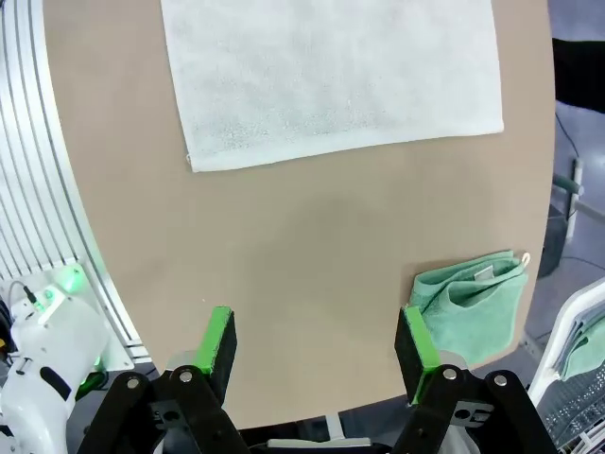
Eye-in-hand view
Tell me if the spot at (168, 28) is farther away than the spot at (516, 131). No
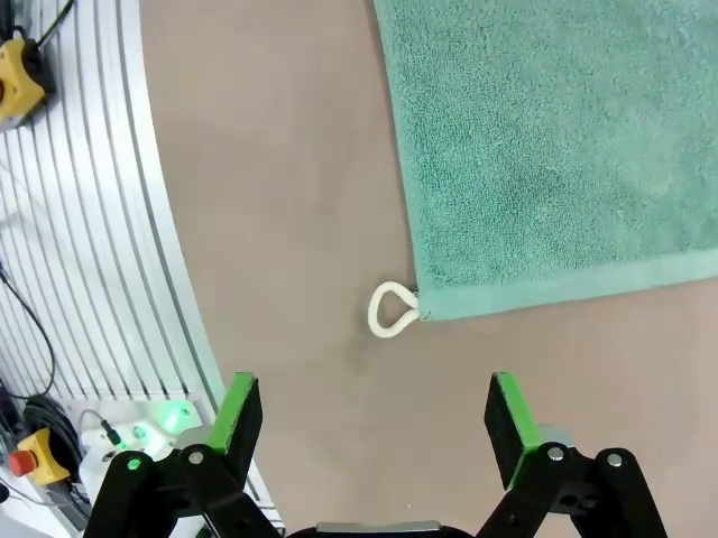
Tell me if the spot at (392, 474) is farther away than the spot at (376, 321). Yes
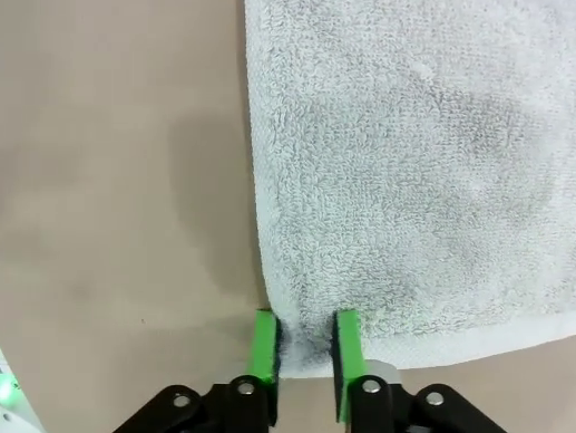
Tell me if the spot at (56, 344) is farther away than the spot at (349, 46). Yes
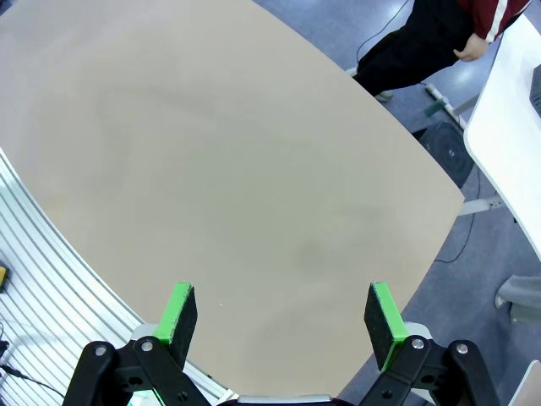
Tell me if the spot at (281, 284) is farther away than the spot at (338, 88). No
